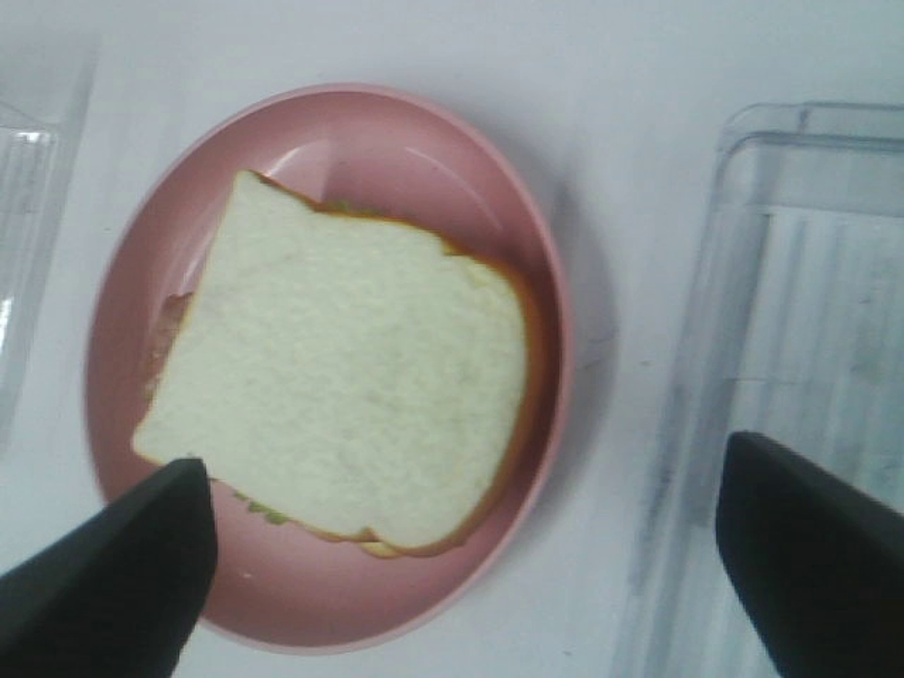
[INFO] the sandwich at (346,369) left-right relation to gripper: Left
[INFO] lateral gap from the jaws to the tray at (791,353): Right 4.4 inches
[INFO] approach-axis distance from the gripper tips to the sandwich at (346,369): 4.2 inches
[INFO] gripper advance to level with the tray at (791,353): 4.3 inches
